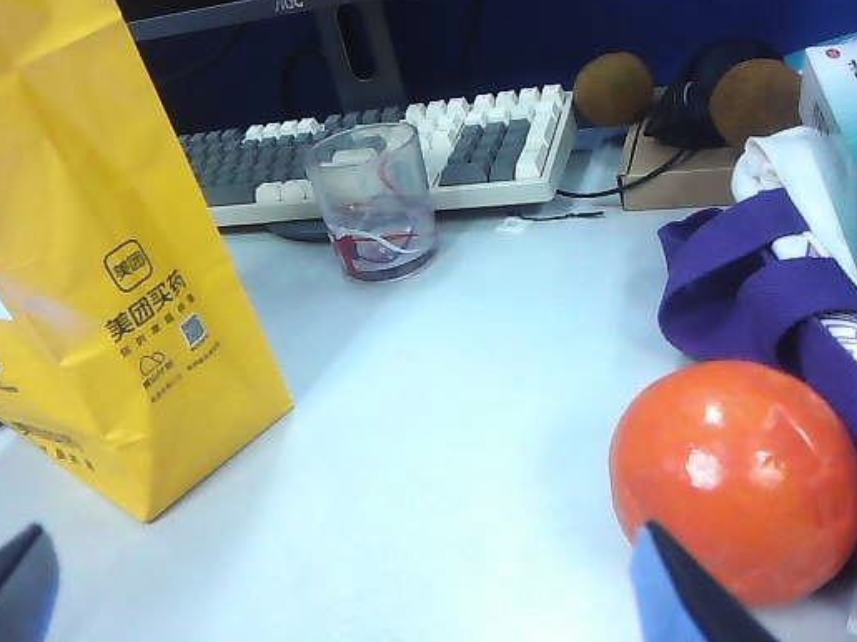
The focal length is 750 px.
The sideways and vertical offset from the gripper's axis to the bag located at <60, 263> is 14.2 cm left and 9.1 cm down.
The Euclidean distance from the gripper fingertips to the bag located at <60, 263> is 26.1 cm.
